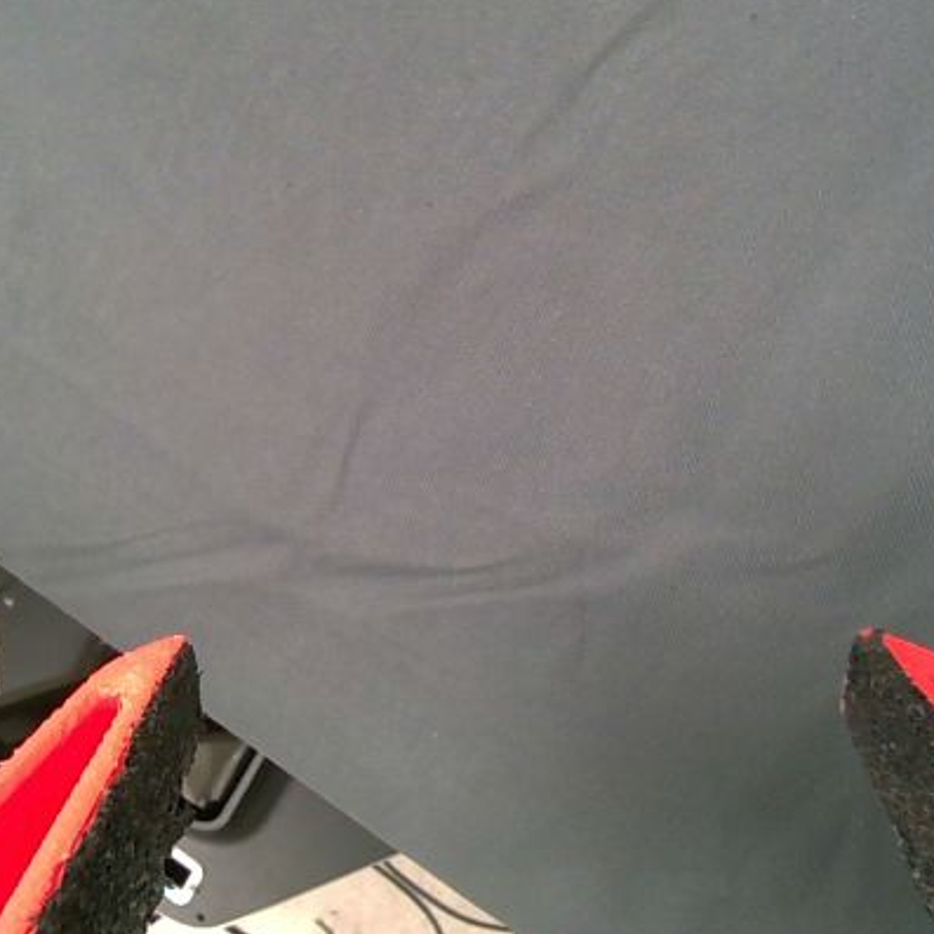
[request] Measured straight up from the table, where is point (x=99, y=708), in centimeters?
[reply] 16.0 centimeters
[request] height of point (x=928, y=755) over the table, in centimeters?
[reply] 14.4 centimeters
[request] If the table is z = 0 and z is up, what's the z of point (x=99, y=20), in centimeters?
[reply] 0.0 centimeters
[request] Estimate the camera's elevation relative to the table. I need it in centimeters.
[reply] 22.9 centimeters
